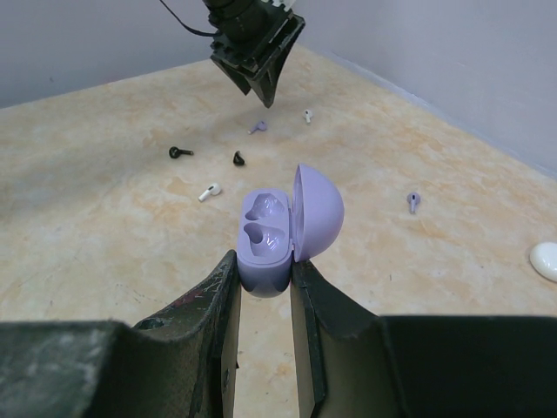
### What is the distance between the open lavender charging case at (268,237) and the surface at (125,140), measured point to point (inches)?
About 17.5 in

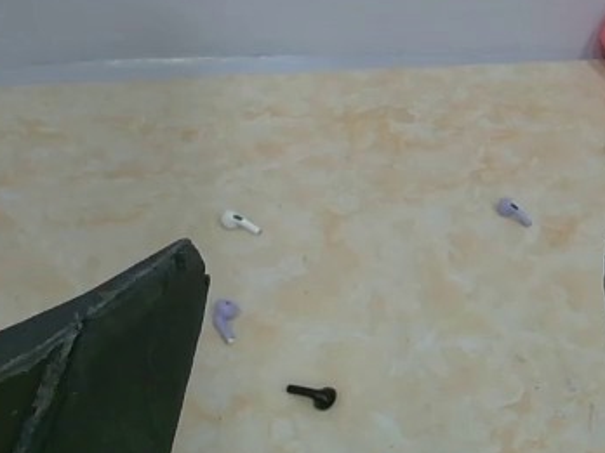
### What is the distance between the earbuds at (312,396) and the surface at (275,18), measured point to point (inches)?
About 15.5 in

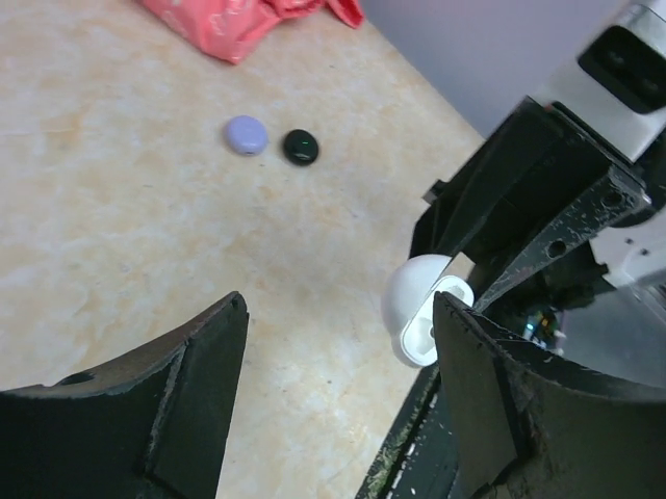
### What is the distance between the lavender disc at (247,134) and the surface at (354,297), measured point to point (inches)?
About 8.9 in

